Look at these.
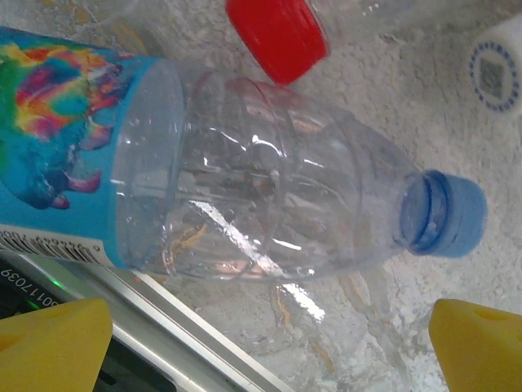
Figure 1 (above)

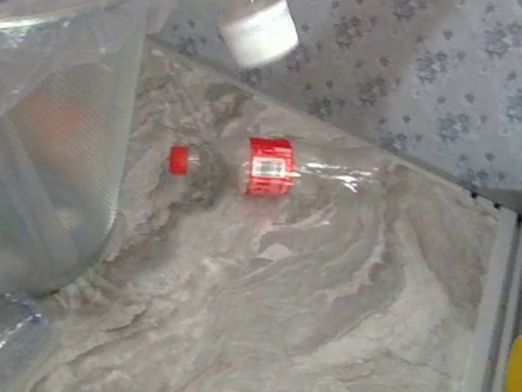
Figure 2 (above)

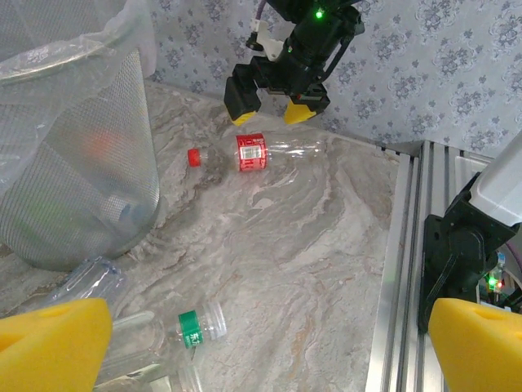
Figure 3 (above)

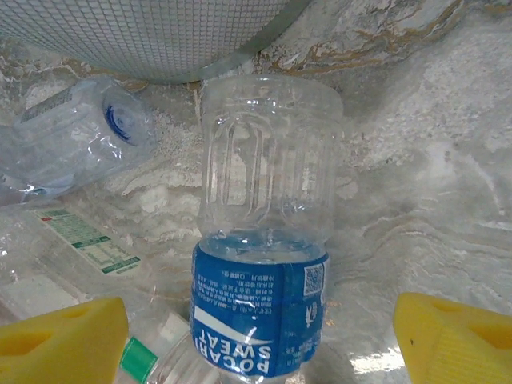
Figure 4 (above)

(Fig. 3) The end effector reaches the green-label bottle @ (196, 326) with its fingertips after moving 7.5 cm to the left, 19.7 cm down and 17.6 cm forward.
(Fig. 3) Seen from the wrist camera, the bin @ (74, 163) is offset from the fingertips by 18.5 cm to the left.
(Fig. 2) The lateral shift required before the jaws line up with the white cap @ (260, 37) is 1.2 cm to the right.
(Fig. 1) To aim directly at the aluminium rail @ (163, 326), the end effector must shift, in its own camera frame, down.
